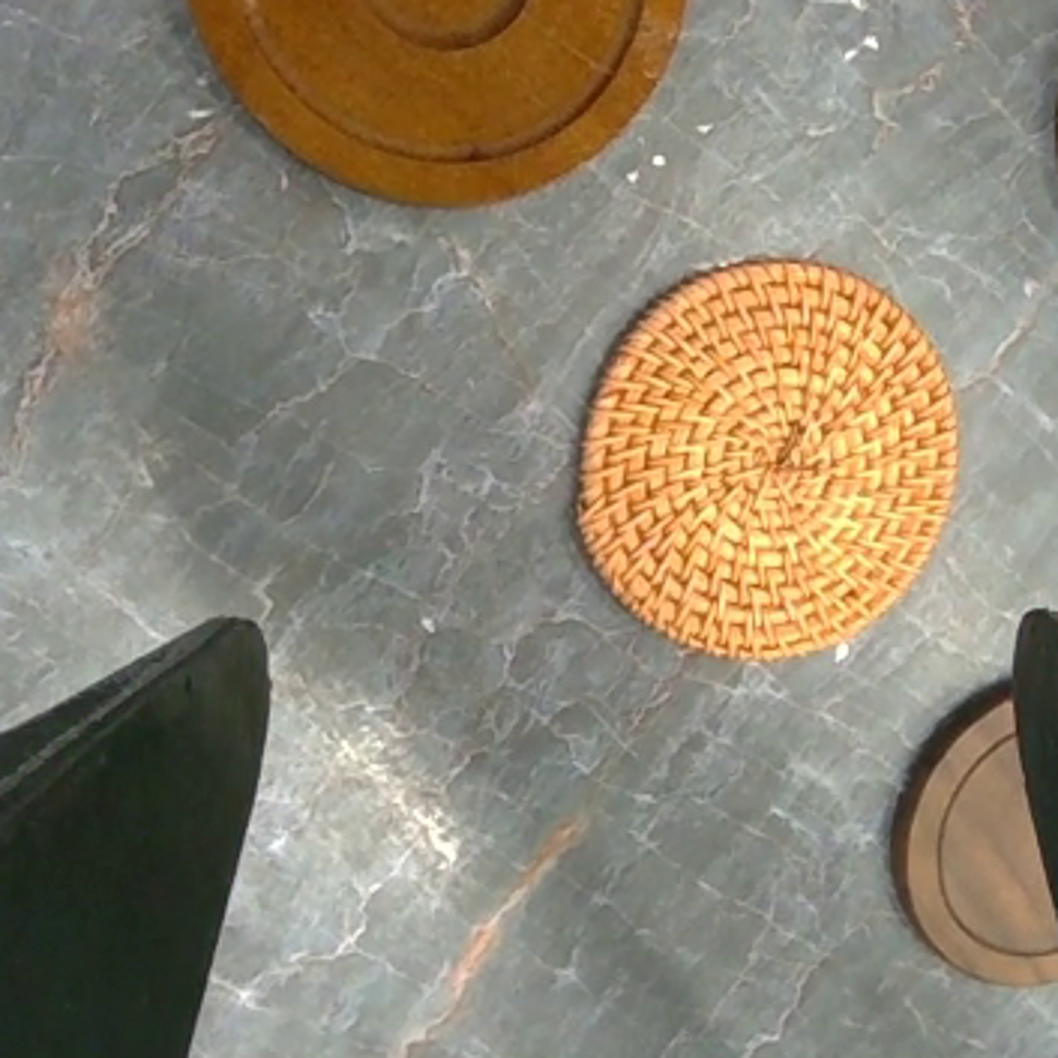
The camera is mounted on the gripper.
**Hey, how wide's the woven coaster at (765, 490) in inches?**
3.8 inches.

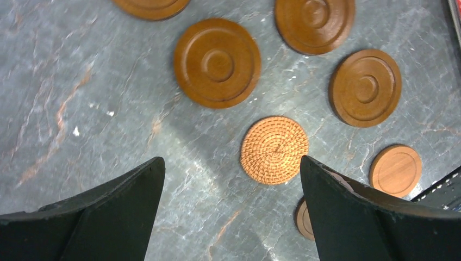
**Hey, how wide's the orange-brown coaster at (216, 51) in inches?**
4.2 inches.

